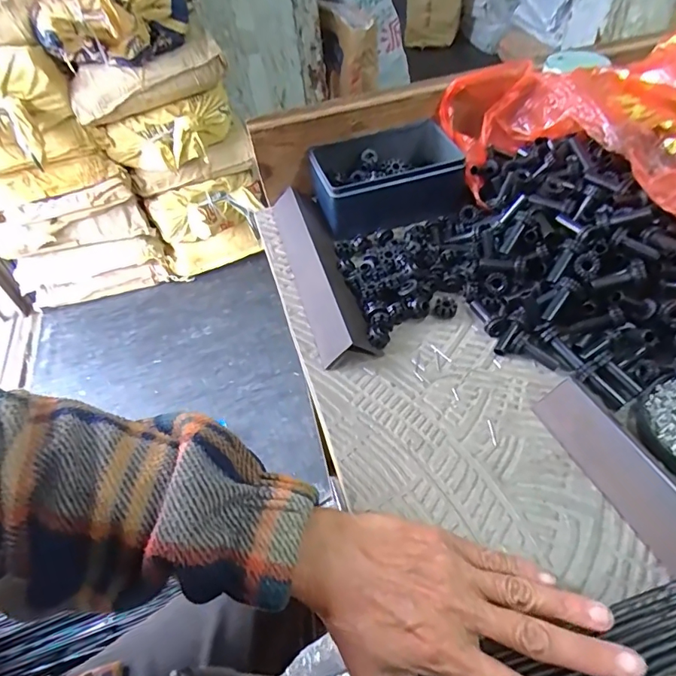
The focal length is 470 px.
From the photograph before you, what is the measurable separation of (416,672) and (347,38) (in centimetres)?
208.0

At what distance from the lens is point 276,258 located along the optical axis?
1.619 ft

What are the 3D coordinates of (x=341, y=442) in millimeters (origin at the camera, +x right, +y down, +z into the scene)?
(2, 75, 344)

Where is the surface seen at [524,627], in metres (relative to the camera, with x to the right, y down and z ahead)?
(0.093, 0.144, 0.236)

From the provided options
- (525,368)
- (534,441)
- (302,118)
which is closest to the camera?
(534,441)

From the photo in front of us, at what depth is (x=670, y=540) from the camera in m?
0.281

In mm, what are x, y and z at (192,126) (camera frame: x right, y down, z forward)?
(-450, -652, 1466)

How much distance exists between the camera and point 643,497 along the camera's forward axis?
0.974 feet

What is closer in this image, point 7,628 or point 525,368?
point 525,368

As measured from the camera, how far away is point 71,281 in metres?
1.743

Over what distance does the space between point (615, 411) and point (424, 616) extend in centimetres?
20.9

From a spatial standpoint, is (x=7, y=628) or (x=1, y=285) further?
(x=1, y=285)

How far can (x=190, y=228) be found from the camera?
5.645 ft

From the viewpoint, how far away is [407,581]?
0.253 m

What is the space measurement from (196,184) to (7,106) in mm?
554

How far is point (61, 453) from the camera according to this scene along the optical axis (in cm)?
25.6

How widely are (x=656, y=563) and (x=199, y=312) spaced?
1639mm

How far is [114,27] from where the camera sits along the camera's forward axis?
121.5 centimetres

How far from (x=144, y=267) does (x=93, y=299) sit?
259mm

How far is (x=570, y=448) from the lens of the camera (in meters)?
0.330

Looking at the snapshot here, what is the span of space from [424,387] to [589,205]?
21.4 centimetres

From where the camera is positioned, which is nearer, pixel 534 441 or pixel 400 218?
pixel 534 441

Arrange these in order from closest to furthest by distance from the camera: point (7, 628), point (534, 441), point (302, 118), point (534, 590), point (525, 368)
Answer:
point (534, 590)
point (534, 441)
point (525, 368)
point (302, 118)
point (7, 628)
